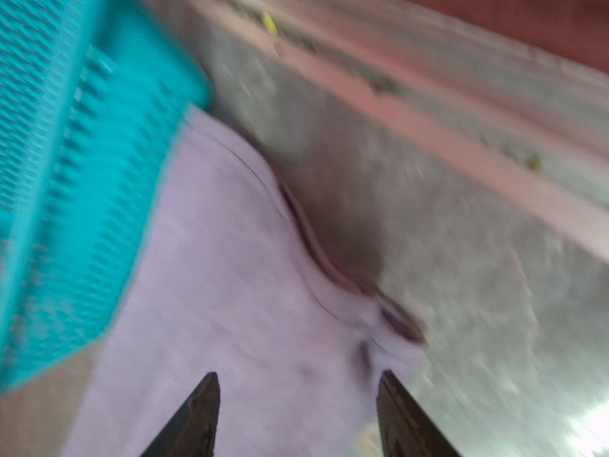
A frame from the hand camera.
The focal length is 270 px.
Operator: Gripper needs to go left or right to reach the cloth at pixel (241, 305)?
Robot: left
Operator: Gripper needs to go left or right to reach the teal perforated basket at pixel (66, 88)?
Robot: left
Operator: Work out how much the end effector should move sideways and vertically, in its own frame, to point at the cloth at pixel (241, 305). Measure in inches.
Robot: 1.6 in left / 1.8 in down
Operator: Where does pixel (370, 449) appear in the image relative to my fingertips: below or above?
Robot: below
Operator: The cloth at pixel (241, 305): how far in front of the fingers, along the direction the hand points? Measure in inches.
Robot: 3.9 in
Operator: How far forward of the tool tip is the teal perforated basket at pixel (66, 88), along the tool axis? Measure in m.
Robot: 0.079 m
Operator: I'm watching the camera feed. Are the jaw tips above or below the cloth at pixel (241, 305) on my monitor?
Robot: below
